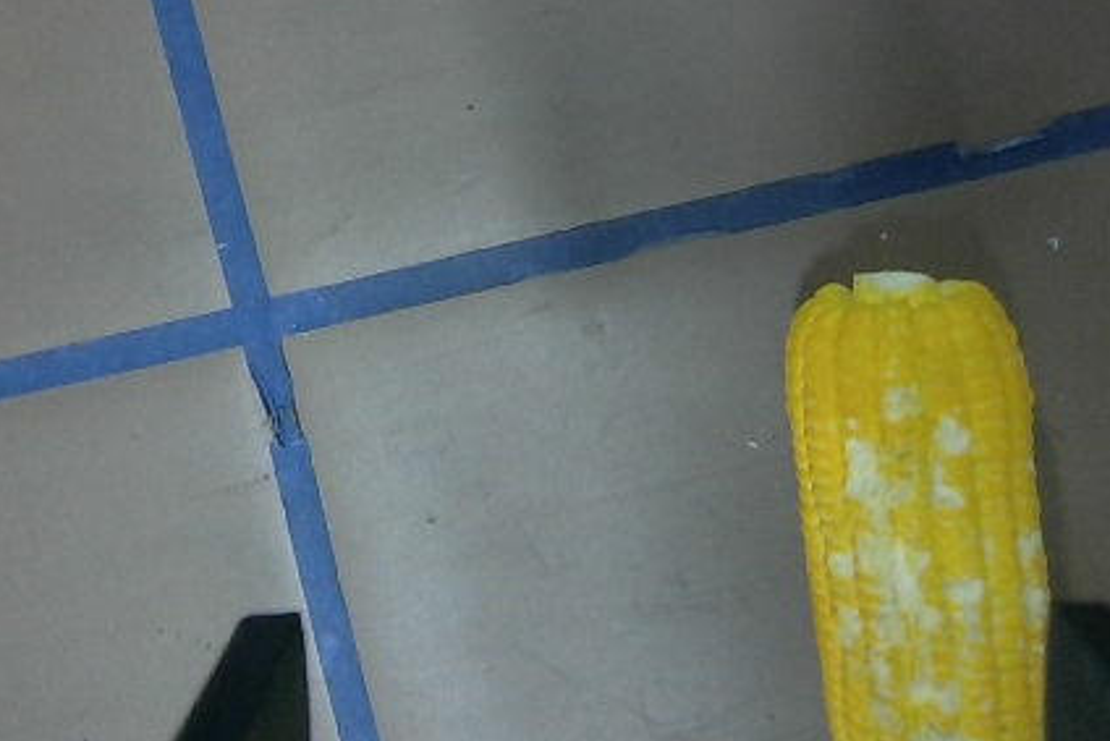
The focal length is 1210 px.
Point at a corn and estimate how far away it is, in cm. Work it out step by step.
Location: (907, 367)
Opposite edges: (810, 563), (1040, 542)
Apparent span = sqrt((1040 - 810)^2 + (563 - 542)^2) = 231 px
True span ≈ 4.7 cm
Distance = focal length * true span / apparent span = 1210 * 4.7 / 231 = 24.6 cm
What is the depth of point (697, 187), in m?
0.292
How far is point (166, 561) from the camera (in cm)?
31.1
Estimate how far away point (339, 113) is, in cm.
30.0
